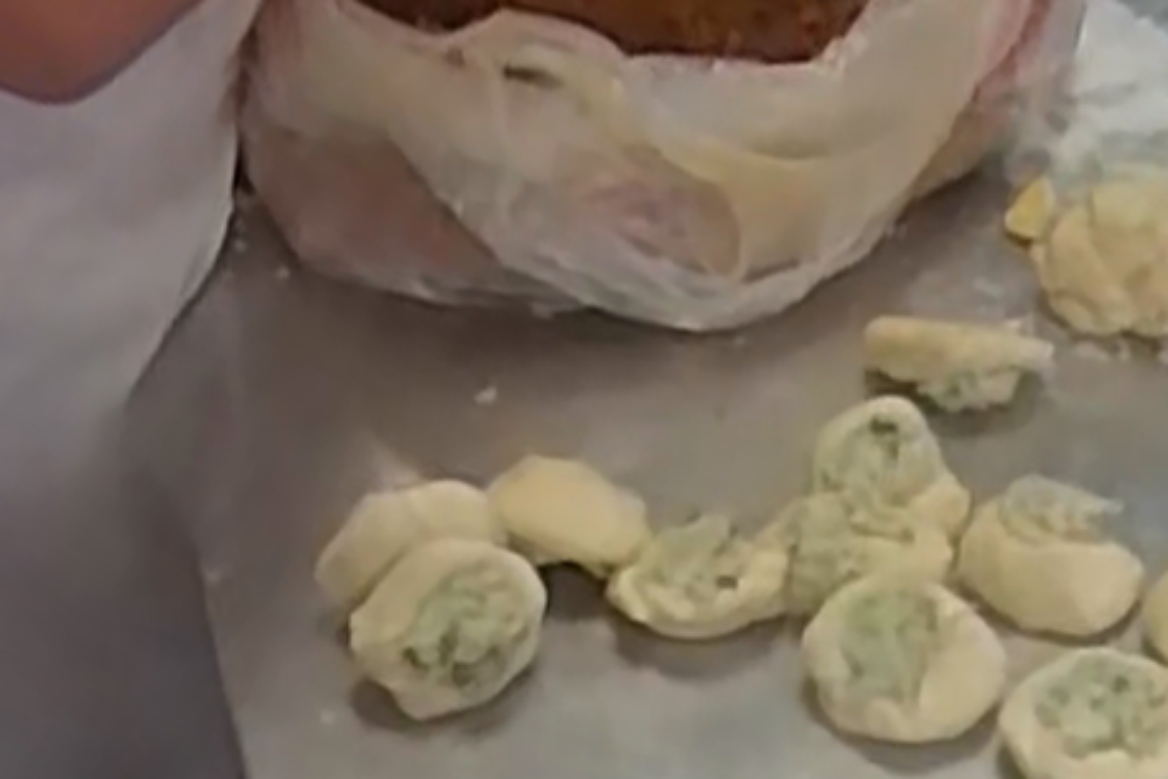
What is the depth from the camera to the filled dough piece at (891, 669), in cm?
56.8
